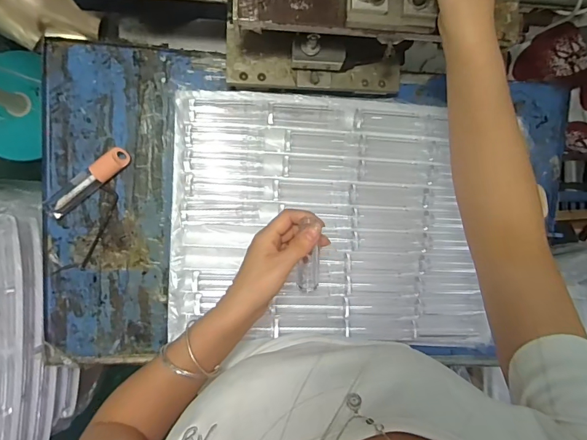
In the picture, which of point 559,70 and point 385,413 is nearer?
point 385,413

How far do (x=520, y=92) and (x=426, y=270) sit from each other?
273 millimetres

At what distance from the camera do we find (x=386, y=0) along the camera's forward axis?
330 mm

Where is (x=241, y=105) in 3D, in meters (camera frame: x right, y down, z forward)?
(-0.060, -0.133, 0.462)

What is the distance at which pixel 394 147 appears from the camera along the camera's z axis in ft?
1.609

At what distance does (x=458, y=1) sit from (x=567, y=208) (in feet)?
2.184

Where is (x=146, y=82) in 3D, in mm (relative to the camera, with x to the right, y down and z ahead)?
(-179, -168, 487)

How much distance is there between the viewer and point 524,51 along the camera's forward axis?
1.911 feet

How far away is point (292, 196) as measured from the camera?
483mm

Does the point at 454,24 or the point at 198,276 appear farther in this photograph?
the point at 198,276

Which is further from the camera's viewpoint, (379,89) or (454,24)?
(379,89)

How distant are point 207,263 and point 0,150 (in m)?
0.910

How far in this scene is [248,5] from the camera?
0.337m

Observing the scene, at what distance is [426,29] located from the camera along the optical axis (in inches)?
13.62

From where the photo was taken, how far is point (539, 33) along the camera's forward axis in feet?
1.815

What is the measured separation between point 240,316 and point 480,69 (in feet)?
0.958

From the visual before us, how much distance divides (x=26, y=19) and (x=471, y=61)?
53.5cm

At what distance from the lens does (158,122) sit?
0.494m

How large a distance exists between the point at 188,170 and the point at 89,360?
0.910ft

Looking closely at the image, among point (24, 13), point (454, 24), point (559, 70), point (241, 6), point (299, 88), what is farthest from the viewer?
point (559, 70)

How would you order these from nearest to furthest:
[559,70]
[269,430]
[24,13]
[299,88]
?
[269,430], [299,88], [24,13], [559,70]

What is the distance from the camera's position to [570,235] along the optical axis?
2.500 feet

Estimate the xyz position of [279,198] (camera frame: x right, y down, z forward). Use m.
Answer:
(-0.017, -0.026, 0.482)
